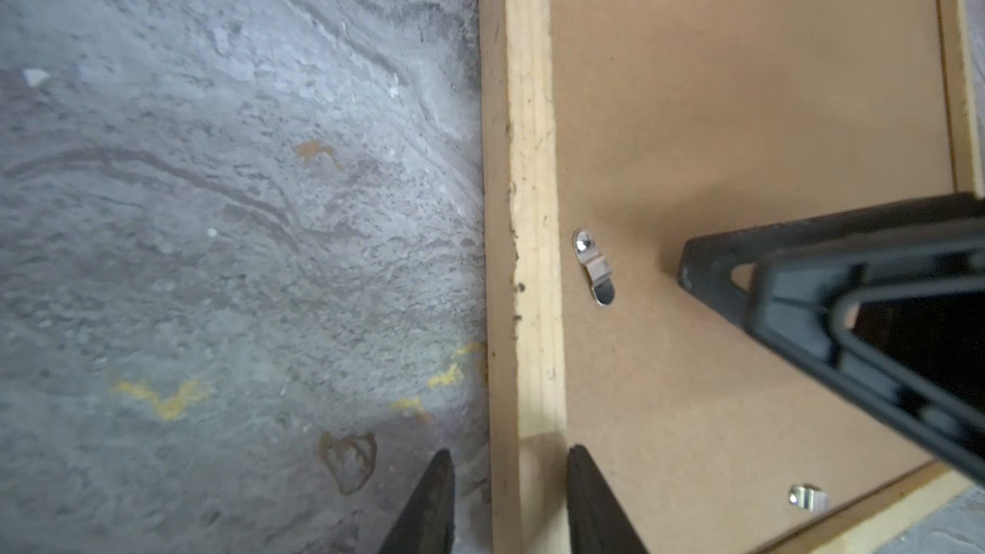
Operator: Give the distance from the end effector fingertips to the small metal clip @ (593, 262).
(A) 6.1 cm
(B) 10.7 cm
Robot: A
